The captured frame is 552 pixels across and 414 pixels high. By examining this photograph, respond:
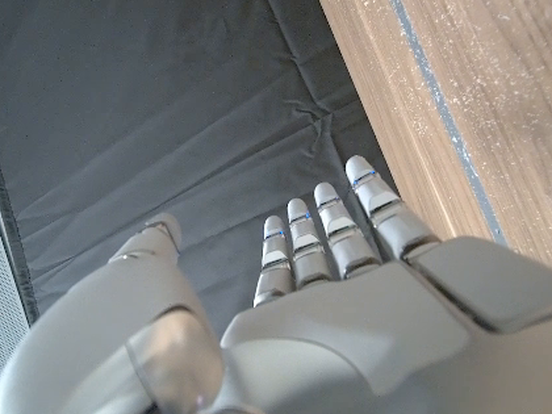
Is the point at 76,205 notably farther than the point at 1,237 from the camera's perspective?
No

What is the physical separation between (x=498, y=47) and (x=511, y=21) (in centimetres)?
1.7

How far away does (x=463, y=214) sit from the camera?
311 millimetres

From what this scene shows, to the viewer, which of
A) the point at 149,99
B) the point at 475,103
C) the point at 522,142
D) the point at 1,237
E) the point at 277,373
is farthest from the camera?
the point at 1,237

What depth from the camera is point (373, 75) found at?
1.356 feet

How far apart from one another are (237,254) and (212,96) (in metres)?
0.299

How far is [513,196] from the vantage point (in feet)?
0.721

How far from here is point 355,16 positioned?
389 millimetres

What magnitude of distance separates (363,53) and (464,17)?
0.238 m

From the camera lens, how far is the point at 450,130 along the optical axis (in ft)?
0.883

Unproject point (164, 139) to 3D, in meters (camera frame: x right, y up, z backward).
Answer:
(-0.237, 0.130, -0.612)

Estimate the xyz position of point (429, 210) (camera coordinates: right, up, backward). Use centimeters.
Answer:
(20.6, -0.5, -40.5)

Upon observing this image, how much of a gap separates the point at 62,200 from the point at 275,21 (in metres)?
0.595

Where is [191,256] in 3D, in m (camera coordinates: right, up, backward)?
(-0.175, -0.094, -0.589)

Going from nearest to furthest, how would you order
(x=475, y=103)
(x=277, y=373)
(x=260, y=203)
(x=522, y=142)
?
(x=277, y=373)
(x=522, y=142)
(x=475, y=103)
(x=260, y=203)

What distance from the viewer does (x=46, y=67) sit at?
0.686 m

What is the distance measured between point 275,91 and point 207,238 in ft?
0.980

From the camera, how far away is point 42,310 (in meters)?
0.654

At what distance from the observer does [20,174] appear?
68.9 centimetres

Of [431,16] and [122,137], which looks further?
[122,137]

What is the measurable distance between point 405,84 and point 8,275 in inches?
60.60

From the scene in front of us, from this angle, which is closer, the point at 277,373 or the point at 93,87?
the point at 277,373

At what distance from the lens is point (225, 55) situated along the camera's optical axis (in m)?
0.593
